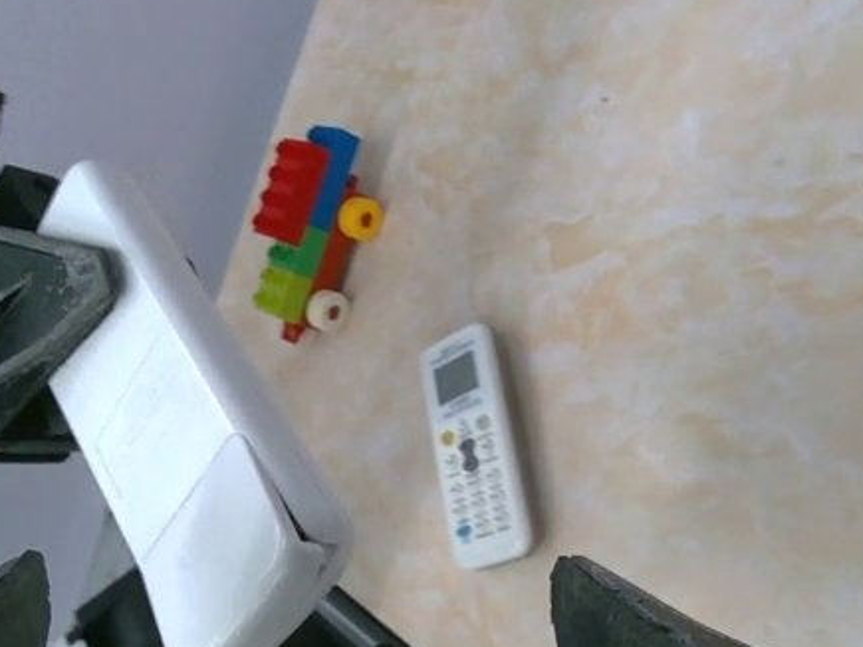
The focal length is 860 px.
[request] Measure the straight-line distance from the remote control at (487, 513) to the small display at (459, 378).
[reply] 78 mm
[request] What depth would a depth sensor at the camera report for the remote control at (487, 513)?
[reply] 445 mm
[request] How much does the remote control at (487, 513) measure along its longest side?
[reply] 129 mm
